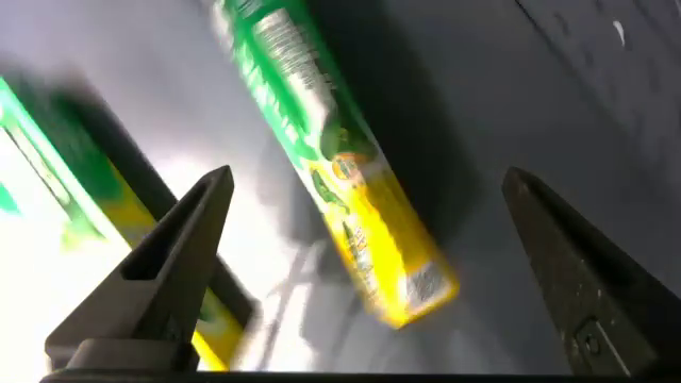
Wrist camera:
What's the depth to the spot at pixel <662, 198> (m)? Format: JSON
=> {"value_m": 0.211}
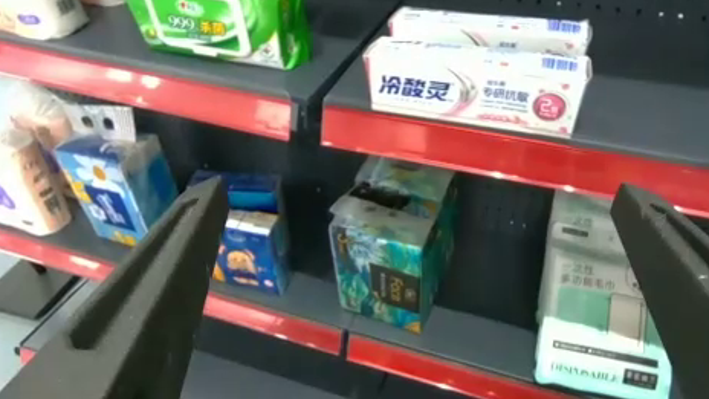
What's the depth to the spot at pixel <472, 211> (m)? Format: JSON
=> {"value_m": 0.830}
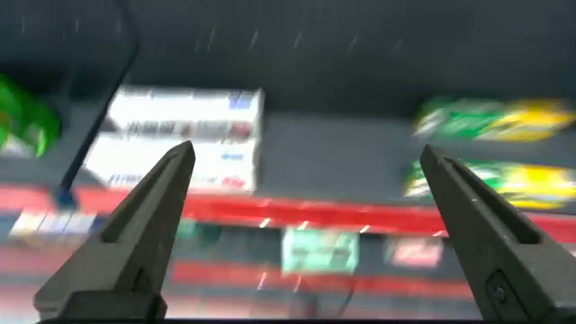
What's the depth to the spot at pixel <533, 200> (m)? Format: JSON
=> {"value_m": 0.345}
